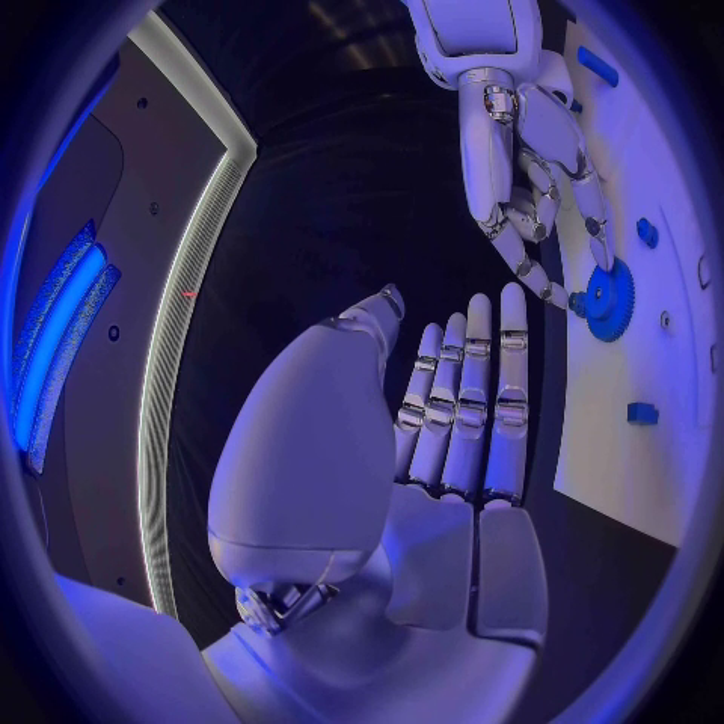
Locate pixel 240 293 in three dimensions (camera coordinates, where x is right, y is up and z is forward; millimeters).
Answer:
(-595, 268, 865)

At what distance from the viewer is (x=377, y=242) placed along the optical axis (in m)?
0.690

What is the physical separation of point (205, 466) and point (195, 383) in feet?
1.155

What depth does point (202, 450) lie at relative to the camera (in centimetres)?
77.8

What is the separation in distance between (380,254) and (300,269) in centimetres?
32.4

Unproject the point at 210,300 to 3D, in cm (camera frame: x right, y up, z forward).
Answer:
(-86.3, 27.9, 94.5)

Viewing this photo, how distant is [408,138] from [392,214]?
0.431m

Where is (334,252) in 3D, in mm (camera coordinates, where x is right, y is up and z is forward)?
(-117, 337, 739)

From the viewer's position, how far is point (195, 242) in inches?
37.87

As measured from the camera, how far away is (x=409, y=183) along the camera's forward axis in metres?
0.697

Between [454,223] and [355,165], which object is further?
[355,165]

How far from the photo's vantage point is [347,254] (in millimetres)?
718

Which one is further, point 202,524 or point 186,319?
point 186,319

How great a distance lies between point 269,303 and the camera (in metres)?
0.792

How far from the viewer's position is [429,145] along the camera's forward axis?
0.706 m

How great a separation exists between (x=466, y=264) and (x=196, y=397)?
1.272 meters

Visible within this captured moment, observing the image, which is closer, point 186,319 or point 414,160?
point 414,160

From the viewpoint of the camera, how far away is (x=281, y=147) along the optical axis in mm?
1048

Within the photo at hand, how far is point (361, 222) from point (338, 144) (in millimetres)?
543

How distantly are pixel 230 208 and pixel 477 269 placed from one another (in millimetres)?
1562

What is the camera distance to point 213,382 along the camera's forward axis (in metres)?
0.824
